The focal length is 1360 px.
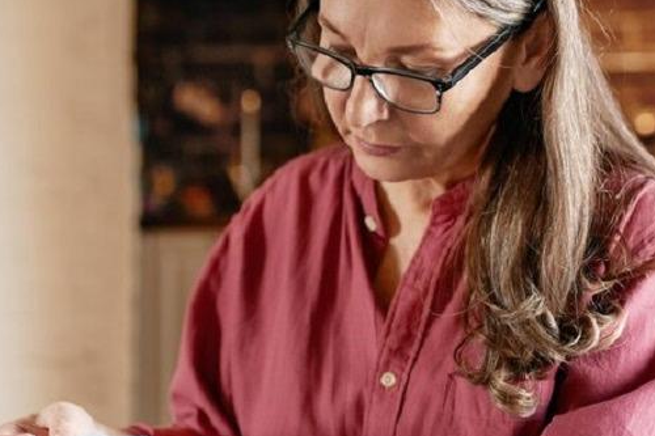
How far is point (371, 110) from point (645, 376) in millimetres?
360

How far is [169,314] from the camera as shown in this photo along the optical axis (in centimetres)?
386

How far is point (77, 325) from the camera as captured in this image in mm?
3187

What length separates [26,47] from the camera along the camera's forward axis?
2928 mm

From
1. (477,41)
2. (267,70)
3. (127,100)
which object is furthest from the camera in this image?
(267,70)

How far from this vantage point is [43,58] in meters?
3.02

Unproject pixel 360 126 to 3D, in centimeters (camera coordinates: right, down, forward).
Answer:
(3, -9, 134)

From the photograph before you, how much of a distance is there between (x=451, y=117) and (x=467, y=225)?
12cm

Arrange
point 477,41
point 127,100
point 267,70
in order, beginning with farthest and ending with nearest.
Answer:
point 267,70
point 127,100
point 477,41

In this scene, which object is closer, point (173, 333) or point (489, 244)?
point (489, 244)

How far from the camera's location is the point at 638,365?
1.25 meters

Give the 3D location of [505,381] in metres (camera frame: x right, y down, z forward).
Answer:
(0.16, 0.15, 1.26)

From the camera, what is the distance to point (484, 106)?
1.39 metres

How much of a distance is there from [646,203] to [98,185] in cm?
220

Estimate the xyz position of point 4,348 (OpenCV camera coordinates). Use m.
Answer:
(-0.66, 0.27, 2.77)

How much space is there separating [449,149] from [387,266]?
188 mm

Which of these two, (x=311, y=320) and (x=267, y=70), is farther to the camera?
(x=267, y=70)

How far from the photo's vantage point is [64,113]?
10.3 ft

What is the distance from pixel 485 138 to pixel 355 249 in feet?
0.63

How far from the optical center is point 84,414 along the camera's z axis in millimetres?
1275

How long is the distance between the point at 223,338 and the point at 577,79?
19.6 inches

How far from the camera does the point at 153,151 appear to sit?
4478 millimetres

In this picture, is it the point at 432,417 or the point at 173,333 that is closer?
the point at 432,417
